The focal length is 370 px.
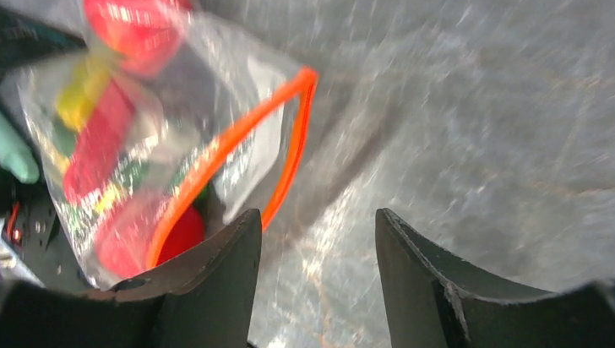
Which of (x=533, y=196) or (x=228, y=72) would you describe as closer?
(x=533, y=196)

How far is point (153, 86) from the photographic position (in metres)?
0.285

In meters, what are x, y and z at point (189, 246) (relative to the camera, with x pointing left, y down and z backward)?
(0.091, 0.056, -0.288)

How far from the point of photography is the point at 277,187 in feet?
0.918

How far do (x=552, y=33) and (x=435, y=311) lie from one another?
0.210m

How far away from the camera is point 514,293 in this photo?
0.063m

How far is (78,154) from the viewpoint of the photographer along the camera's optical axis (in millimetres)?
275

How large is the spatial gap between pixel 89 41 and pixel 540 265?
363 millimetres

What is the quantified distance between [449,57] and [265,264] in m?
0.206

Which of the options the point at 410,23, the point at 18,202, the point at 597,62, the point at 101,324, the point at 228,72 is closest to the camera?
the point at 101,324

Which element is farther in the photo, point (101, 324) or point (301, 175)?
point (301, 175)

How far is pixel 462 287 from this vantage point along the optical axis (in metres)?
0.068

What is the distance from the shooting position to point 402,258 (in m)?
0.097

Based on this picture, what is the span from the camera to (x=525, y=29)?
212mm

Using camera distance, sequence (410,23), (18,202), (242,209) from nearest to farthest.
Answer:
1. (410,23)
2. (242,209)
3. (18,202)

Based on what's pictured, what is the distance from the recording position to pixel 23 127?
46.9cm

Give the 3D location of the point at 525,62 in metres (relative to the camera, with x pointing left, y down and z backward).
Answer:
(-0.131, -0.066, -0.211)

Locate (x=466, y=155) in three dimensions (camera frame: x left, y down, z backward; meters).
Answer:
(-0.101, -0.012, -0.227)

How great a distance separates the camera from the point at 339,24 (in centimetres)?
26.8

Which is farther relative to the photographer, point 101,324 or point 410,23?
point 410,23

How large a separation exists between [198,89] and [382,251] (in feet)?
0.694

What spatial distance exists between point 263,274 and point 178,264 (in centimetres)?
21.7

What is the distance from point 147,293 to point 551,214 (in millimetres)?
220
